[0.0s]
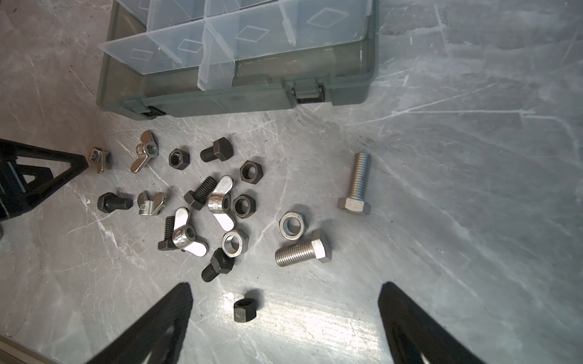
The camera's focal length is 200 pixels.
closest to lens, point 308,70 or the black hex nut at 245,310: black hex nut at 245,310
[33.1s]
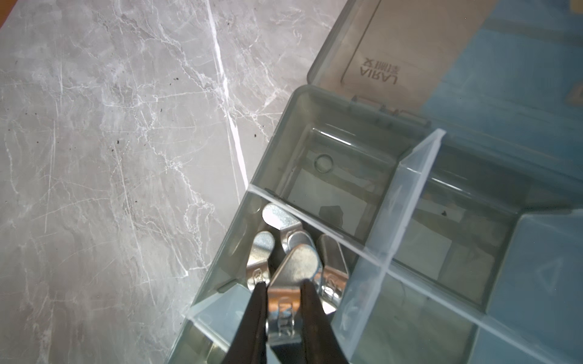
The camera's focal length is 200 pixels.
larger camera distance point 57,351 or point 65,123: point 65,123
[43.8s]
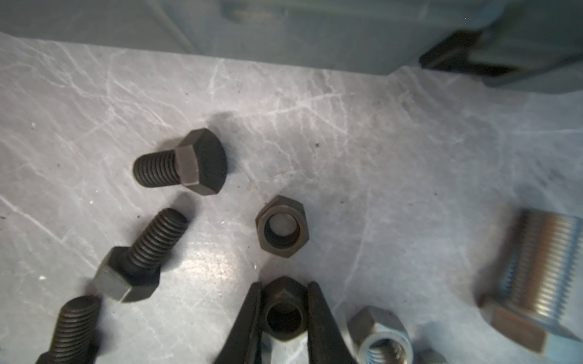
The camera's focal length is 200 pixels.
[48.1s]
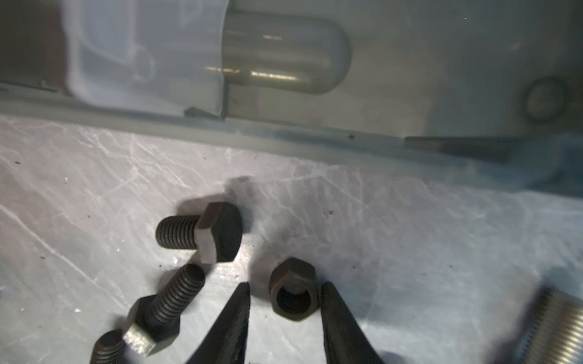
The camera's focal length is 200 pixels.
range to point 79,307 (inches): 4.4
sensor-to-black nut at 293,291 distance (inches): 3.6
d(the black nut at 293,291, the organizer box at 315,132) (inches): 2.6
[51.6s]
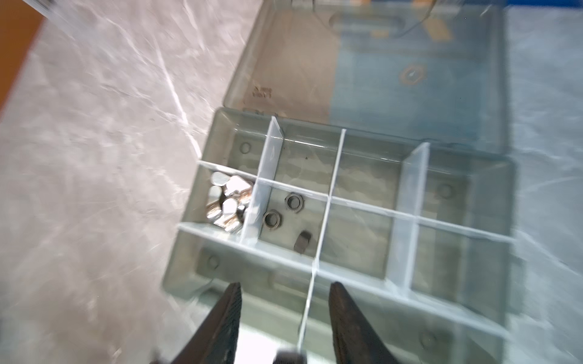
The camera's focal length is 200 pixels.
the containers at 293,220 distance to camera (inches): 9.6
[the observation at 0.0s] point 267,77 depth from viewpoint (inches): 8.9
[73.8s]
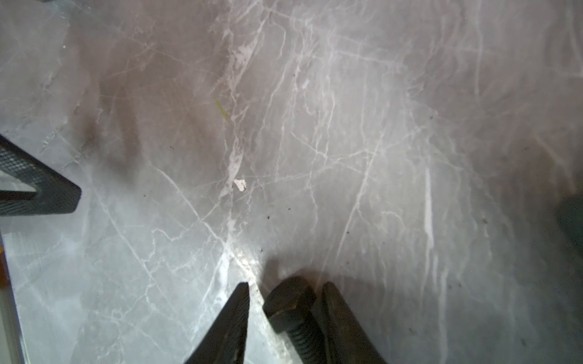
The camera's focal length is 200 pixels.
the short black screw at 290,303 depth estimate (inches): 3.3
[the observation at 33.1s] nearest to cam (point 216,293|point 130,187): point 216,293
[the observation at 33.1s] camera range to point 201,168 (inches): 7.1
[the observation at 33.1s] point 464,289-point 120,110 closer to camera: point 464,289
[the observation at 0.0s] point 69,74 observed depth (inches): 13.5
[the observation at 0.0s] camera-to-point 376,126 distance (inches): 7.4
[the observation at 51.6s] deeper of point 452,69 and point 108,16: point 108,16
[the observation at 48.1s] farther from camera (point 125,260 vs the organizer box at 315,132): point 125,260
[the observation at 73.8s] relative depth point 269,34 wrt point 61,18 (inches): -1.8
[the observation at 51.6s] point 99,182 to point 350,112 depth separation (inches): 2.0
